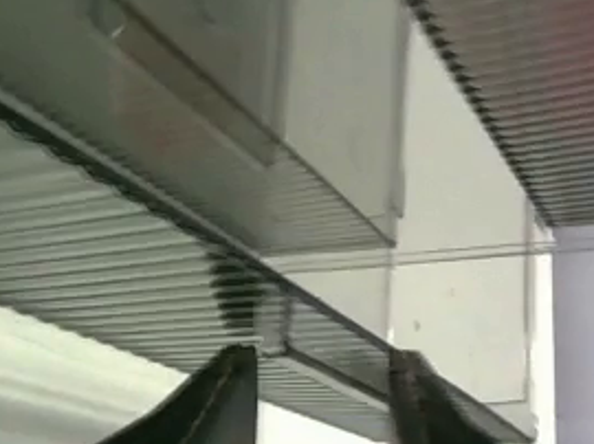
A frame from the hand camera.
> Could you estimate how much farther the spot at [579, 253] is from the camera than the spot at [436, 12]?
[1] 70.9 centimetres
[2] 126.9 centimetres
1
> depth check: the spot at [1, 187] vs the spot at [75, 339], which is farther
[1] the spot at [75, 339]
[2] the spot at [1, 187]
1
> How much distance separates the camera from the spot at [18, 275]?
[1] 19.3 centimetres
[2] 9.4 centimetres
1
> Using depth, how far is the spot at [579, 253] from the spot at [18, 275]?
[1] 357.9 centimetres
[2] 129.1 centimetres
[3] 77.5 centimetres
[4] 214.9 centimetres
3
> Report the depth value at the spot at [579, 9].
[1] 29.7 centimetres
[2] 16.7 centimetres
2
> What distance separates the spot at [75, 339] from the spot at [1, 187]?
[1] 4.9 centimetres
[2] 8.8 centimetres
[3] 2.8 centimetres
2
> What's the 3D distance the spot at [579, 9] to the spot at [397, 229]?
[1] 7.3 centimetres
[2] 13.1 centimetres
2
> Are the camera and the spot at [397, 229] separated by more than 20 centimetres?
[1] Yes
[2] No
1
